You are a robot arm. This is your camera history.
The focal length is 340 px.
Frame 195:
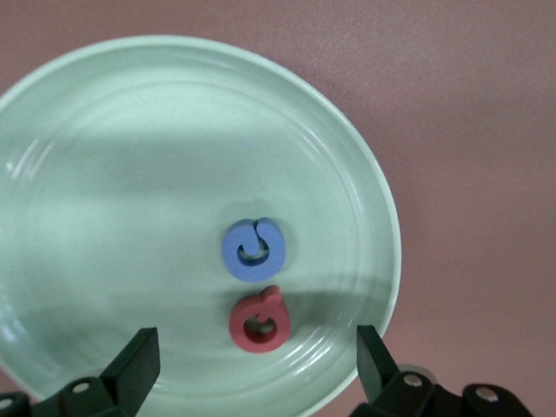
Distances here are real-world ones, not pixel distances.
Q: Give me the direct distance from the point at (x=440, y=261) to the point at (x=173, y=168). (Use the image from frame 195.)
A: 14.5 cm
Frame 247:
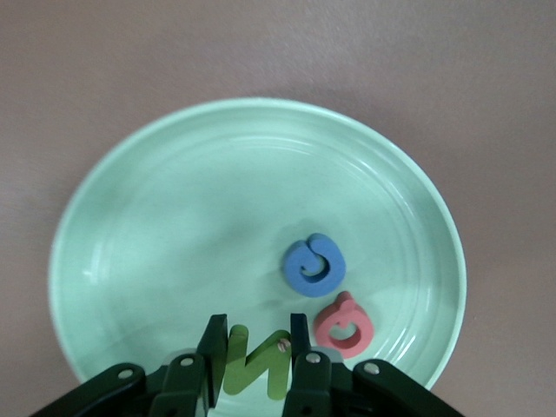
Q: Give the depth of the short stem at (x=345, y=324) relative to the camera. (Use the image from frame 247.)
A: 18.0 cm
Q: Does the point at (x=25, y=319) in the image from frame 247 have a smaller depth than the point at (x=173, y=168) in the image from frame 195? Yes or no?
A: No
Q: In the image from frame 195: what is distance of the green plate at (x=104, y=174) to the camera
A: 15.7 cm
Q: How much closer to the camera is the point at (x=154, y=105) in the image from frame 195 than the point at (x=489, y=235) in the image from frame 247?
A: 2.7 cm
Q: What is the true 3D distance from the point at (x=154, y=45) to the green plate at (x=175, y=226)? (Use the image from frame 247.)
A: 8.5 cm
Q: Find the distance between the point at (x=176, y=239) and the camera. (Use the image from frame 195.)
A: 16.8 cm
